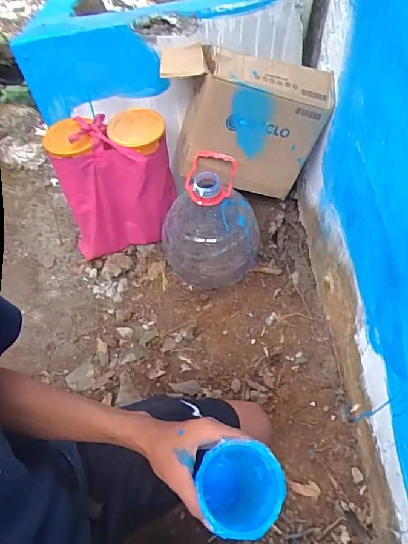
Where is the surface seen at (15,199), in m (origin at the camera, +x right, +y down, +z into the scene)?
(-0.588, -0.225, 1.315)

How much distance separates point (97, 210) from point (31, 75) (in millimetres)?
353

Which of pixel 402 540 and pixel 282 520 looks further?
pixel 282 520

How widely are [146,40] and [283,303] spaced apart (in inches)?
27.09

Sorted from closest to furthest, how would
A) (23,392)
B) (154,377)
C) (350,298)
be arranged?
(23,392) → (350,298) → (154,377)

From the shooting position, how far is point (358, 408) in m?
0.822

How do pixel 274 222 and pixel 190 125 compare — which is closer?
pixel 190 125

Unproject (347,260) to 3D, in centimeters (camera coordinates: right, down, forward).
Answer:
(29.4, -2.4, 86.3)

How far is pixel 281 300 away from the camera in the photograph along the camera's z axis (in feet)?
3.368

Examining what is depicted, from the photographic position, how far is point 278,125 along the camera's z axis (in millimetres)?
917

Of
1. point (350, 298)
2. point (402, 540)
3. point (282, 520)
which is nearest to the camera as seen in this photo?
point (402, 540)

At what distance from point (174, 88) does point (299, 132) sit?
1.063 feet

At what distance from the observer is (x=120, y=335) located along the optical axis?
105.7 centimetres

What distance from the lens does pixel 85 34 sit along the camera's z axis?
0.958m

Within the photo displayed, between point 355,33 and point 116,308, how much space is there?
80.7 cm

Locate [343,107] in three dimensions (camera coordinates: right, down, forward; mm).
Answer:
(279, -329, 845)

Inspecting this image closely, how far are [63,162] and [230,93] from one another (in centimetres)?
39.8

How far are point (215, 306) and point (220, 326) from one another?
0.226ft

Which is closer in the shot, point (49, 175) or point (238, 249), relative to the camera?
point (238, 249)

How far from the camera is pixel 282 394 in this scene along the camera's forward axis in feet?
2.902

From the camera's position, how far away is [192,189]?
3.053 ft

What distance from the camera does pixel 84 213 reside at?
1.074m

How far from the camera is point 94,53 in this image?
974 millimetres
